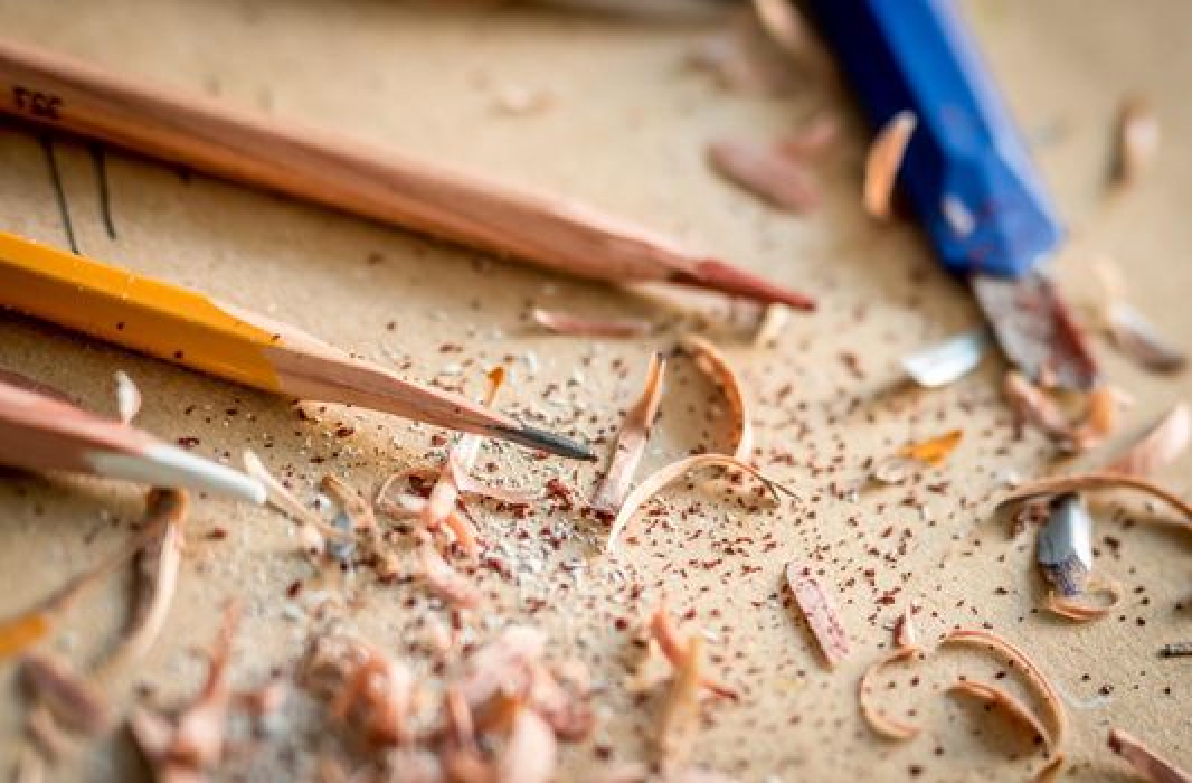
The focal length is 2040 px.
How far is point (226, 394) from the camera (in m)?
0.171
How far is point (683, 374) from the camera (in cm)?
18.5
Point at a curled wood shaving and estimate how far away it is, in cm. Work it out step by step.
Position in the image: (676, 475)
Edge pixels: (613, 520), (752, 466)
Apparent size = sqrt((752 - 613)^2 + (520 - 466)^2) = 149 px
Actual size ≈ 1.2 cm
Depth = focal length * actual size / apparent size = 2040 * 1.2 / 149 = 16.4 cm
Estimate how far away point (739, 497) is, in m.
0.174
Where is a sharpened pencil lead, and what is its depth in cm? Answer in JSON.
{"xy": [544, 441], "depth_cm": 16.4}
